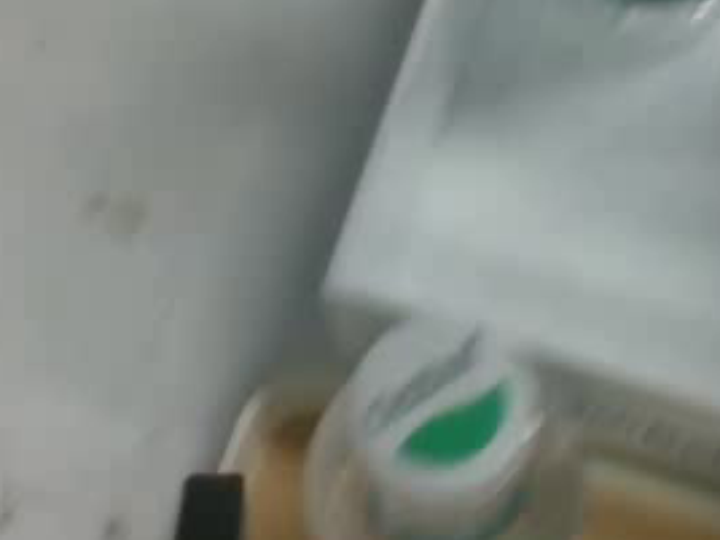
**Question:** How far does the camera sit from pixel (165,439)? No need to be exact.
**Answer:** 48 cm.

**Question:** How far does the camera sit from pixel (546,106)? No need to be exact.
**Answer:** 50 cm.

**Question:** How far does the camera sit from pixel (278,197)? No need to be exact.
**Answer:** 50 cm.

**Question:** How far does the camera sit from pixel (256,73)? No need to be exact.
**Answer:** 51 cm.

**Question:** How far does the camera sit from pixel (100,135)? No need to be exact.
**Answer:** 51 cm.

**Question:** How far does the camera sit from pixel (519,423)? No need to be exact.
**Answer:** 28 cm.

